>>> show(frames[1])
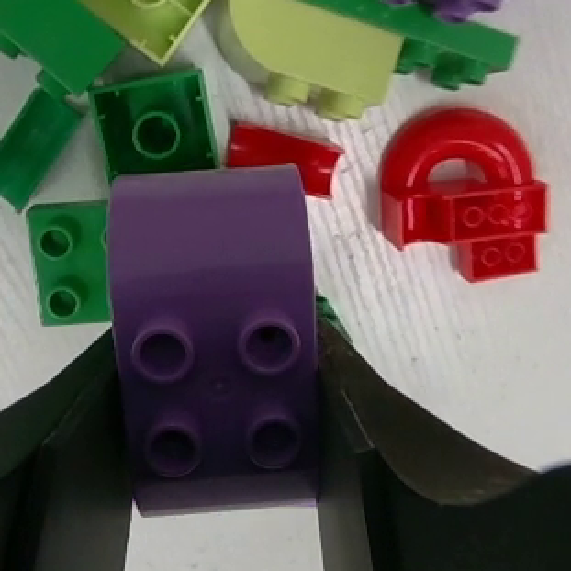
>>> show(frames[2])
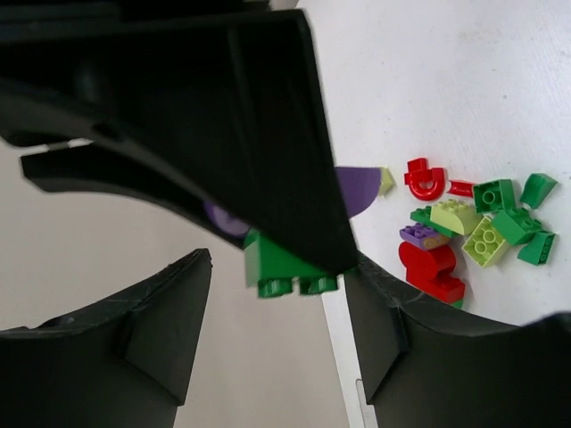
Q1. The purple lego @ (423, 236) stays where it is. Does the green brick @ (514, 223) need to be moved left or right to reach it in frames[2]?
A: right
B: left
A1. B

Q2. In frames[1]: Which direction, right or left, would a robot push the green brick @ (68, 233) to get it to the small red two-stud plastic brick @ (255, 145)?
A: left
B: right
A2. B

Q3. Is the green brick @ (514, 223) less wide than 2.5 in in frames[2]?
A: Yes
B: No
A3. A

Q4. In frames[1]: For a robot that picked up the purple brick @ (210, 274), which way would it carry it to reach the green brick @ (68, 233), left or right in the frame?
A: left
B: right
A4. A

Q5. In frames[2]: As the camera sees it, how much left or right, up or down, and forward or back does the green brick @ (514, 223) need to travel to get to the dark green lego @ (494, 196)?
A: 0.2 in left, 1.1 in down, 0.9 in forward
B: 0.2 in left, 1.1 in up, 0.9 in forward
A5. B

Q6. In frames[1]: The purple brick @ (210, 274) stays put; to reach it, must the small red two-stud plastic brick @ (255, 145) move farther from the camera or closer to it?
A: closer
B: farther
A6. A

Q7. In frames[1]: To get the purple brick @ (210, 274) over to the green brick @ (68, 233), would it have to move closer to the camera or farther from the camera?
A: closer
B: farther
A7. B

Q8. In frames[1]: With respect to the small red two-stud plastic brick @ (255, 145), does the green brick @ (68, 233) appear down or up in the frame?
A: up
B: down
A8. B

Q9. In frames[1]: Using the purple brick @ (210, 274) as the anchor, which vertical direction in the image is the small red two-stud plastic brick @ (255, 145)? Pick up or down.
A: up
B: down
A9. A

